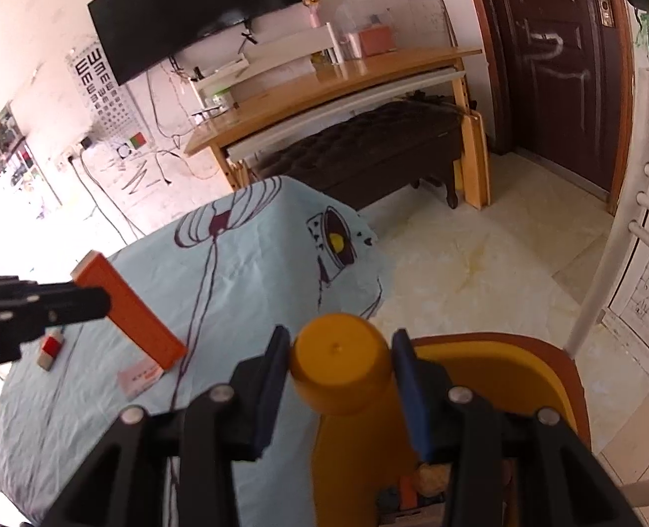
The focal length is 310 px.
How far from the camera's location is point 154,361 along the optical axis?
19.4cm

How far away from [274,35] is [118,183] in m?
1.116

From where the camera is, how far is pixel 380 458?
32.7 cm

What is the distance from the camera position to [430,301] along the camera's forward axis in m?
1.057

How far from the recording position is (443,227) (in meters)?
1.302

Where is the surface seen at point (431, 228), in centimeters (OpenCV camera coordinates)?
(48.3, -15.9, 132.2)

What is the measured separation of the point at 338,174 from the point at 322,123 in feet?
1.489

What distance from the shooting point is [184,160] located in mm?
1404

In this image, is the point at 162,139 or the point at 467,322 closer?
the point at 467,322

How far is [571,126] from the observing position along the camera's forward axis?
1029 mm

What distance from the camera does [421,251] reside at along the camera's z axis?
1.247 metres

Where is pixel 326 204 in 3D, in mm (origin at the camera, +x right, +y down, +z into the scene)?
(3, -79, 409)

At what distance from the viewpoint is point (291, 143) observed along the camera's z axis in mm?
1314

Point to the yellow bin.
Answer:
[523, 374]

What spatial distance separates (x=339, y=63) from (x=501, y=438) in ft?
5.507

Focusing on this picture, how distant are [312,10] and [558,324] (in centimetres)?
171.9

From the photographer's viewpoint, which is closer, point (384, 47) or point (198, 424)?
point (198, 424)

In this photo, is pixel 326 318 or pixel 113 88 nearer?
pixel 326 318
